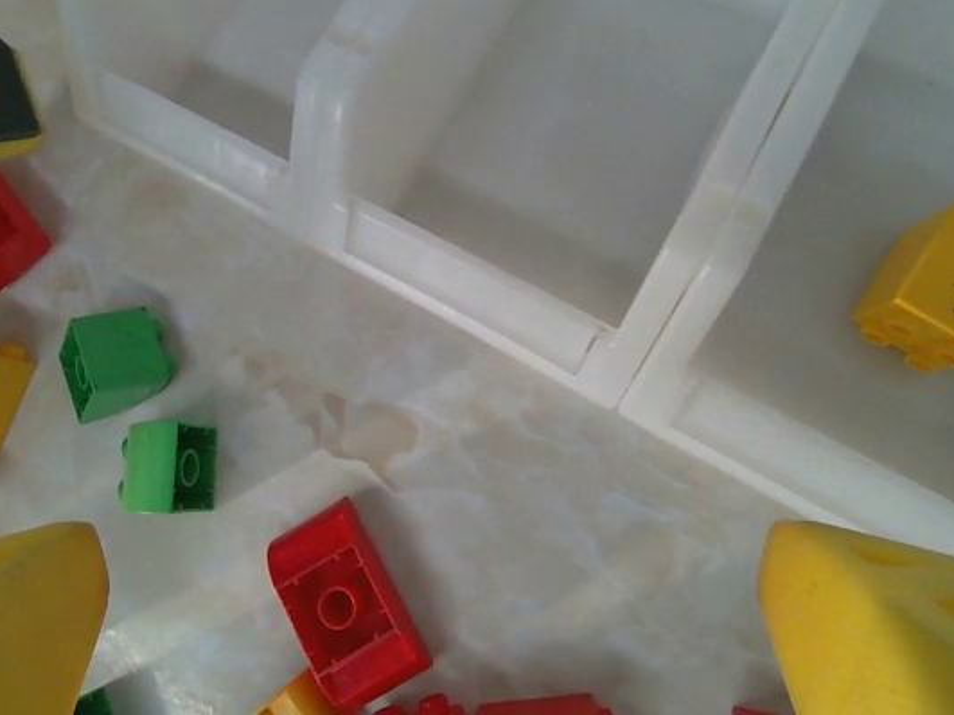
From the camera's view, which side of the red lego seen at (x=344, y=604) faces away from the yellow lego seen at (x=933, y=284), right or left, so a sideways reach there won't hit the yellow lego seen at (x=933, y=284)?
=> Left
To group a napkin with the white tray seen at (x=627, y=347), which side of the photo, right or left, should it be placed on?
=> Right
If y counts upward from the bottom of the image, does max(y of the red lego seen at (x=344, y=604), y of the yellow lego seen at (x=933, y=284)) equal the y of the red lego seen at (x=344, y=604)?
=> No
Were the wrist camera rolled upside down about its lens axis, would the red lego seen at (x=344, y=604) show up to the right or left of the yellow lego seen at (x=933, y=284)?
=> Right
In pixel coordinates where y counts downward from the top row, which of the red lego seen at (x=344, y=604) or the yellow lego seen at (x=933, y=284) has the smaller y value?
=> The yellow lego
